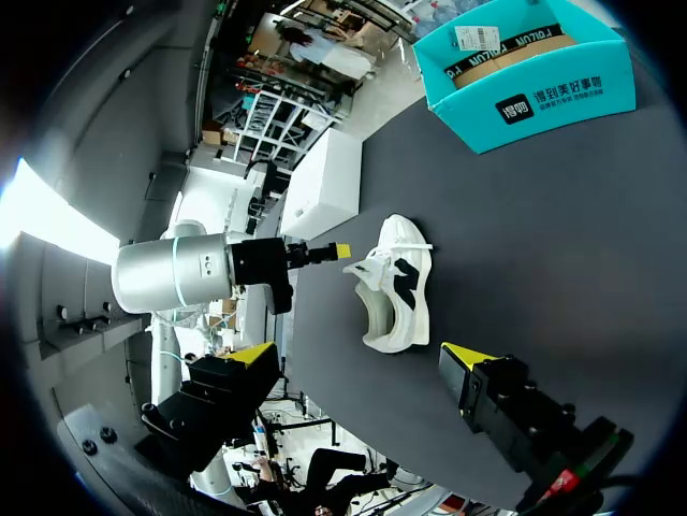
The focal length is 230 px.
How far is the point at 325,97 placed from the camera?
8.826ft

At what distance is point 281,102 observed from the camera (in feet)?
9.917

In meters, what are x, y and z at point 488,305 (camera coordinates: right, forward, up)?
(0.213, 0.325, -0.068)

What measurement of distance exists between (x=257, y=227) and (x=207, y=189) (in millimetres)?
1695

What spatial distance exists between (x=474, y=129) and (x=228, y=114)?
4010 millimetres

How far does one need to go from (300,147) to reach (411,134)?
405.8cm

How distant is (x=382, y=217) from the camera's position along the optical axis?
1.944ft

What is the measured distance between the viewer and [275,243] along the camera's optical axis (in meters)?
0.309

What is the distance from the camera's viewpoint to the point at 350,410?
56.7 centimetres

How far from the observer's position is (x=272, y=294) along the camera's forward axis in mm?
305

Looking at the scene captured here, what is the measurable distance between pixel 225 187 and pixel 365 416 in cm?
503.7

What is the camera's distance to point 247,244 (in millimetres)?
290

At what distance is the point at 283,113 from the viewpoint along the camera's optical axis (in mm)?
3427

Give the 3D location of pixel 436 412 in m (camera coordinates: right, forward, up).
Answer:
(0.150, 0.354, -0.288)

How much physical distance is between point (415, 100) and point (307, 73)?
2.383 meters

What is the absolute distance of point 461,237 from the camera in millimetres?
390

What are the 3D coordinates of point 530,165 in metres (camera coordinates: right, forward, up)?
(0.294, 0.276, 0.170)

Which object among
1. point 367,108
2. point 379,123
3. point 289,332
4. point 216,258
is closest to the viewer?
point 216,258

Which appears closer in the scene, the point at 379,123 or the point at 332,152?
the point at 332,152

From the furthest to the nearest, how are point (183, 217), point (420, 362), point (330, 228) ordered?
point (183, 217), point (330, 228), point (420, 362)

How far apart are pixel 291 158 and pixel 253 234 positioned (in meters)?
1.803

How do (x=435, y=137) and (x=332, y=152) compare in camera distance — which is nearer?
(x=435, y=137)

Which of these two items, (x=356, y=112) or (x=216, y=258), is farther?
(x=356, y=112)
